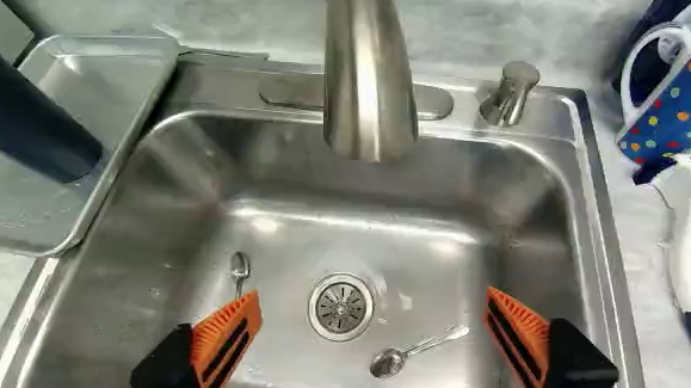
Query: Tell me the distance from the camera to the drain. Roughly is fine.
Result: 498mm.
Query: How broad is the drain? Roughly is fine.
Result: 114mm.
